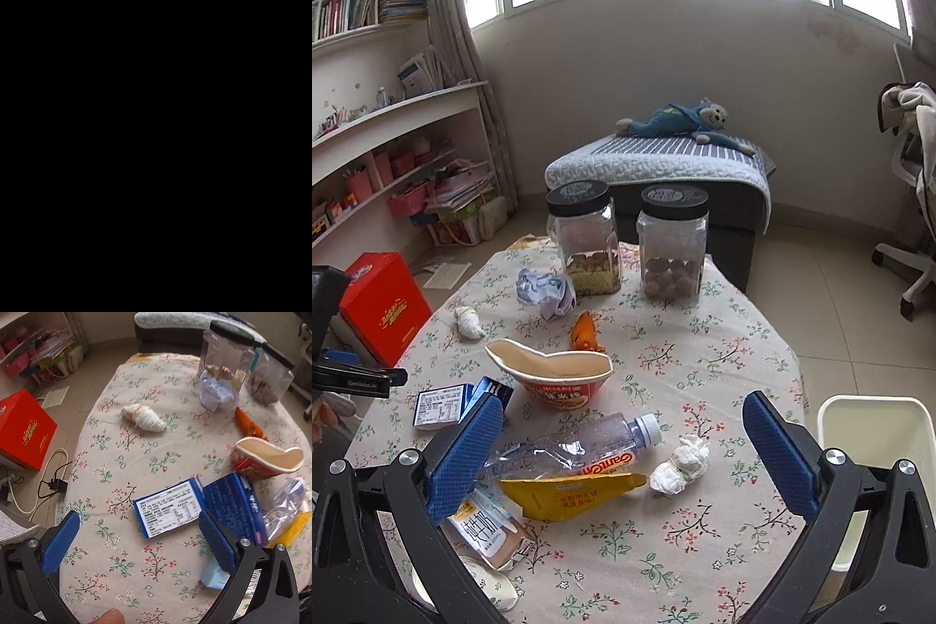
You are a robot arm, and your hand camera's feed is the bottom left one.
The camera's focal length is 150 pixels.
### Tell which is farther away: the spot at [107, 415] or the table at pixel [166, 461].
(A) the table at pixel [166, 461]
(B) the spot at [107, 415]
B

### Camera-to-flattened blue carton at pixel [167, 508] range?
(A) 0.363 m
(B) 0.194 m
B

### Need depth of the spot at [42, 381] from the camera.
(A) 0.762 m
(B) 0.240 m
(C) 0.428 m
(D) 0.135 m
A

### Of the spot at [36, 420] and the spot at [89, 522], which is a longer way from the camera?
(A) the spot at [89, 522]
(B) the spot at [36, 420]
B

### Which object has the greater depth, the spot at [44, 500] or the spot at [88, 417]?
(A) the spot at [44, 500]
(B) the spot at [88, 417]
A

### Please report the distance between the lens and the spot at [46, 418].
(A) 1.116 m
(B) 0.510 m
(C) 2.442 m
B

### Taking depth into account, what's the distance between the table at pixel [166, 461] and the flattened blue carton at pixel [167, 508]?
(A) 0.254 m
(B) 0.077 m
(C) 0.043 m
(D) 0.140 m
B

